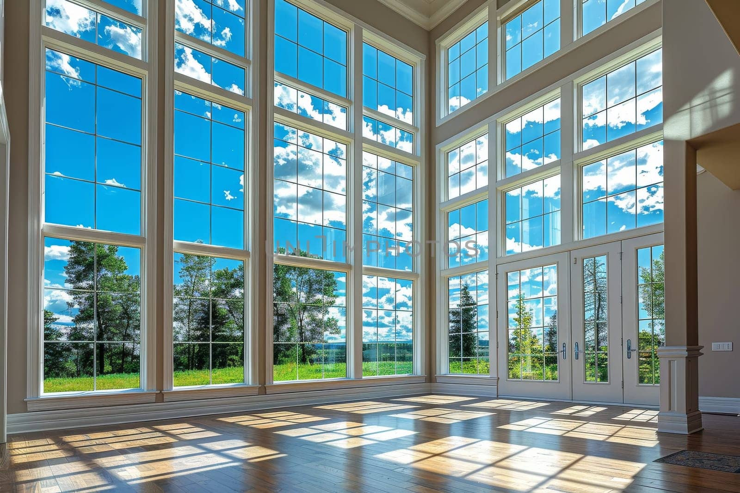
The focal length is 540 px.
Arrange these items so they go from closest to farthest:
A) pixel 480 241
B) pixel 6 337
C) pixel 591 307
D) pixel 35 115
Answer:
pixel 6 337 → pixel 35 115 → pixel 591 307 → pixel 480 241

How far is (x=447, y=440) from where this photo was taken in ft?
16.7

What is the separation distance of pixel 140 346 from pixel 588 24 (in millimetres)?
7926

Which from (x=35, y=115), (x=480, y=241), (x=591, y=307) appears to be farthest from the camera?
(x=480, y=241)

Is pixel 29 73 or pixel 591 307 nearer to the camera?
pixel 29 73

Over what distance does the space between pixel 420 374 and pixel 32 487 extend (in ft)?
24.3

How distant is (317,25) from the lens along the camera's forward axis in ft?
30.7

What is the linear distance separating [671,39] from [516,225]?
3.92m

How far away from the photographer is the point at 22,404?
593cm

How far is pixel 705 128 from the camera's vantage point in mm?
5281

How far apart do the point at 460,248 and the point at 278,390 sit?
4272 millimetres

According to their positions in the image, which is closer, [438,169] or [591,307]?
[591,307]

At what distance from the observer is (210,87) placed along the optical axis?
25.6 ft

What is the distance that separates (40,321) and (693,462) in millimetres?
6560

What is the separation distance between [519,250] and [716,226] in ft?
9.49

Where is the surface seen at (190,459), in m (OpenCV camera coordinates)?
(-1.45, 1.72, 4.34)

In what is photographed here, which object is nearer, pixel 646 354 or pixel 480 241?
pixel 646 354

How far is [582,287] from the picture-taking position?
7945 millimetres

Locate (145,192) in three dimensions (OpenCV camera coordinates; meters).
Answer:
(-2.96, -0.71, 7.11)

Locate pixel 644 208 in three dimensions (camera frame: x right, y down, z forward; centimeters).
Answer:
(369, -51, 723)

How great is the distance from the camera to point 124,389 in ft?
22.1

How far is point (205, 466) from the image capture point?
13.5 feet

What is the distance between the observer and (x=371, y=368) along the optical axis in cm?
949
